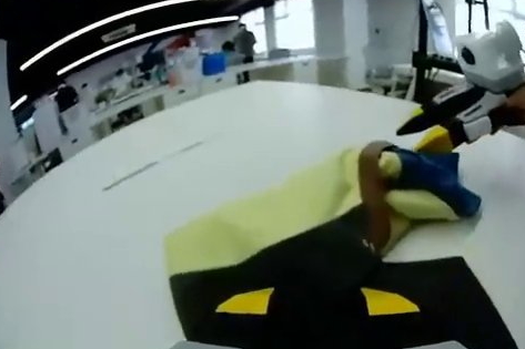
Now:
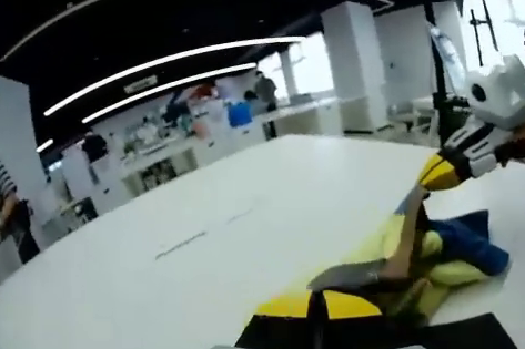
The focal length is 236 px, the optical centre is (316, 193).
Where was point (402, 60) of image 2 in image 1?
[389, 28]
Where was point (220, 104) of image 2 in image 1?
[196, 52]
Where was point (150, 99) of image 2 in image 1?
[127, 48]
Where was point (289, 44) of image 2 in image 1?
[275, 0]
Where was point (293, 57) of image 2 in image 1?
[278, 13]
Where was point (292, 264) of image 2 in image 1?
[237, 188]
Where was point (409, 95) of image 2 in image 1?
[390, 61]
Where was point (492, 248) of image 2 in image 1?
[462, 188]
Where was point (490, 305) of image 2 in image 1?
[459, 248]
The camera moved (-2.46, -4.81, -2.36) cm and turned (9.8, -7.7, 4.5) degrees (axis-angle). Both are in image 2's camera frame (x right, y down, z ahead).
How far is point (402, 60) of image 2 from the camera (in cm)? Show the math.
In image 1: (389, 28)
Lens distortion: too large to triangulate
Estimated depth ≈ 370.6 cm
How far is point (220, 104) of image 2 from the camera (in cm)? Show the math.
In image 1: (196, 52)
Lens distortion: too large to triangulate
Estimated depth ≈ 216.1 cm
